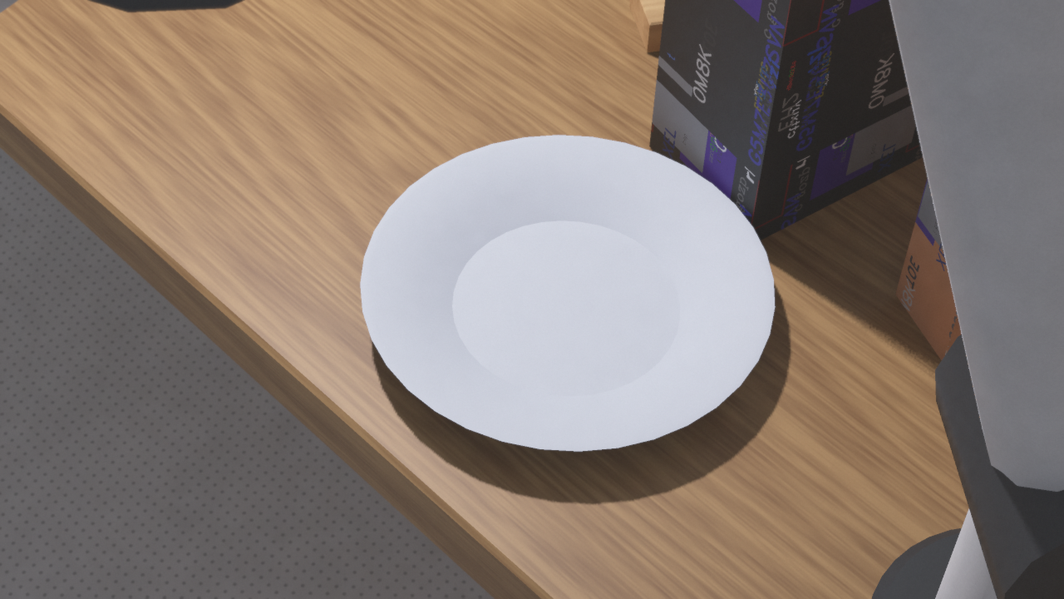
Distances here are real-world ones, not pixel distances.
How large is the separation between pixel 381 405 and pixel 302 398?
0.109 ft

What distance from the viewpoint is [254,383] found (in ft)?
4.91

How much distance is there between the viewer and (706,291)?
665 mm

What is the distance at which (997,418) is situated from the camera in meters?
0.44

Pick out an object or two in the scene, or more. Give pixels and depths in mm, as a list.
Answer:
- plate [567,293]: 669 mm

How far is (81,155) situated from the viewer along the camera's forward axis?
0.71 meters

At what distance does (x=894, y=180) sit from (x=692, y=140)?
85 mm

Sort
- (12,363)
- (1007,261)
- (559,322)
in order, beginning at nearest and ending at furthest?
1. (1007,261)
2. (559,322)
3. (12,363)

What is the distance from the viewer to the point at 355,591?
4.506 ft

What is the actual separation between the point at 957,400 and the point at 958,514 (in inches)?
5.62

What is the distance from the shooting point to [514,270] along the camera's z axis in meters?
0.68

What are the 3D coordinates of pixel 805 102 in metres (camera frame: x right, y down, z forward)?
(0.096, -0.069, 0.645)

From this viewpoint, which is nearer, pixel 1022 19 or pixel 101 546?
pixel 1022 19

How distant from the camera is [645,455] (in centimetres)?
62.9

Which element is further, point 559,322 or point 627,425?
point 559,322

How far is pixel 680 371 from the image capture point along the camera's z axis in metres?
0.64

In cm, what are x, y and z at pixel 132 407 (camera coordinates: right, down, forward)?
(-32.1, 8.6, 147.7)

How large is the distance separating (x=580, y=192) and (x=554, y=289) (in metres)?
0.04
